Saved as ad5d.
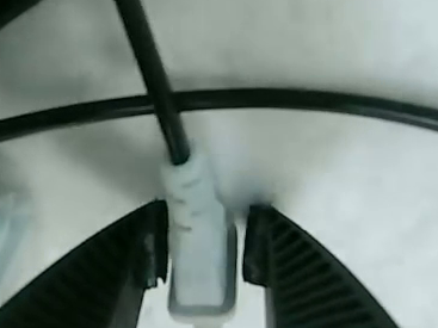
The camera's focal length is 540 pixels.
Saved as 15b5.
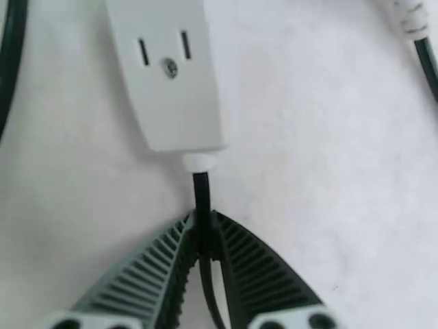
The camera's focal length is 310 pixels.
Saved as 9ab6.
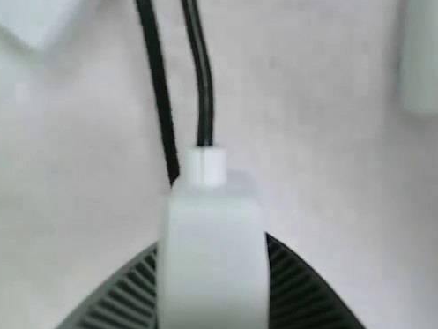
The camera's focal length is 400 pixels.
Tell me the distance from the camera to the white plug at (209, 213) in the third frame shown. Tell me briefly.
I'd say 0.091 m.
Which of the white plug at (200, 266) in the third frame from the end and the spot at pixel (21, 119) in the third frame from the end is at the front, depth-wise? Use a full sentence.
That's the spot at pixel (21, 119) in the third frame from the end.
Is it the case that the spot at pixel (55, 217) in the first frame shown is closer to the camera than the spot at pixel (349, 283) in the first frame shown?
No
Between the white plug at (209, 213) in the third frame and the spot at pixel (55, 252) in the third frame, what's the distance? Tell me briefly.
Just about 0.109 m.
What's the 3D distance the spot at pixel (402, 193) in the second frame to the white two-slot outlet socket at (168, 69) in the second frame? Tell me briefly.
The distance is about 0.103 m.
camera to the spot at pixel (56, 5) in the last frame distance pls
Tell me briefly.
Its depth is about 0.117 m.
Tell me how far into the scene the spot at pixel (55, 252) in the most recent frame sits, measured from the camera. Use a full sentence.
The spot at pixel (55, 252) in the most recent frame sits about 0.172 m away.
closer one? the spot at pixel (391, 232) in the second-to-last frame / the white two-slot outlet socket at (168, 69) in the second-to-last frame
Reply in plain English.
Should be the white two-slot outlet socket at (168, 69) in the second-to-last frame.
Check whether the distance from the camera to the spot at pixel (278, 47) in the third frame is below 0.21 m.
Yes
